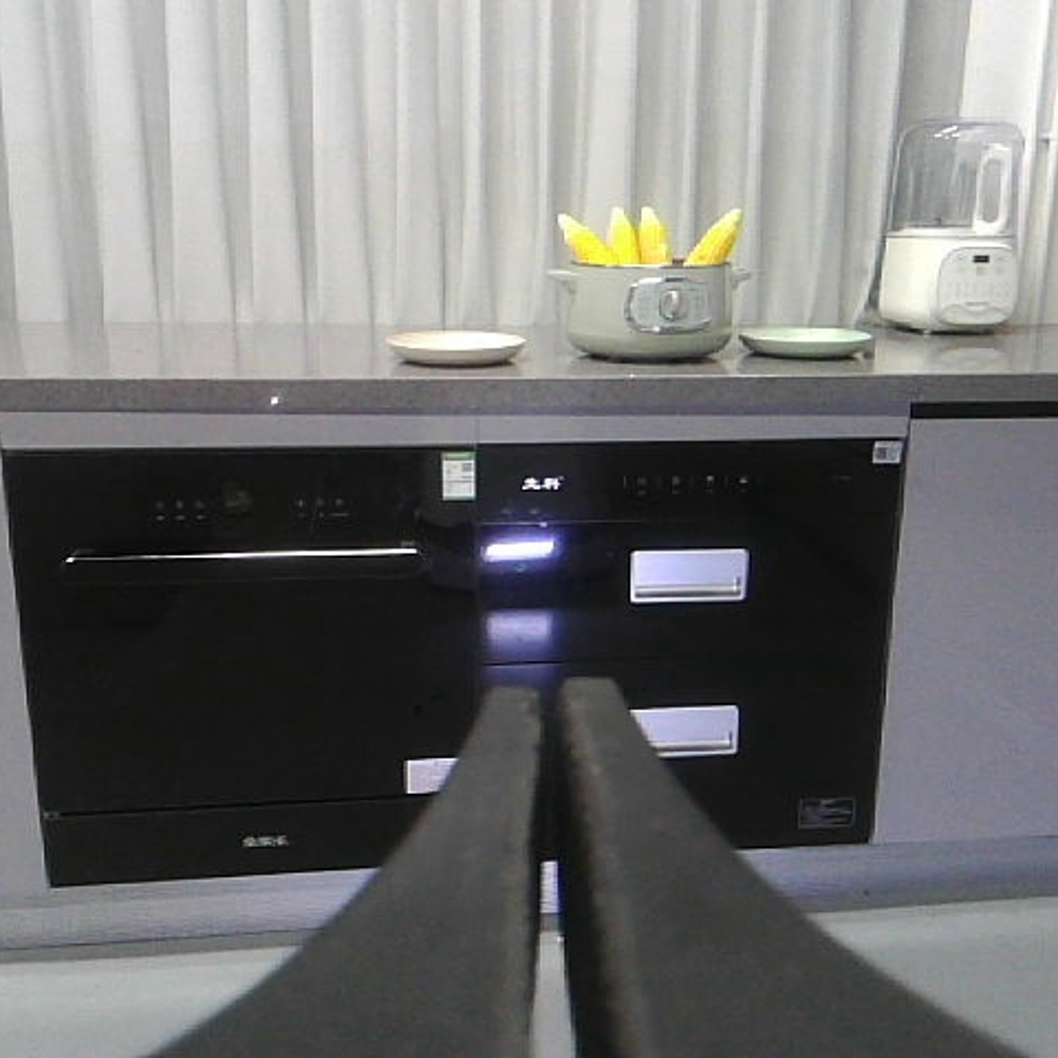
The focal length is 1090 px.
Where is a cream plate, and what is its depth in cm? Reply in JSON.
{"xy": [455, 347], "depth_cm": 157.2}
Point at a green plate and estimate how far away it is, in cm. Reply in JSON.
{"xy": [805, 342], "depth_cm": 156.2}
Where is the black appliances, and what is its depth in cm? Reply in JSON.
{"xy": [261, 640], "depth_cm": 143.8}
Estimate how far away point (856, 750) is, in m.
1.604
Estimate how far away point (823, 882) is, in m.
1.662
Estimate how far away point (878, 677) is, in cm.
157.7
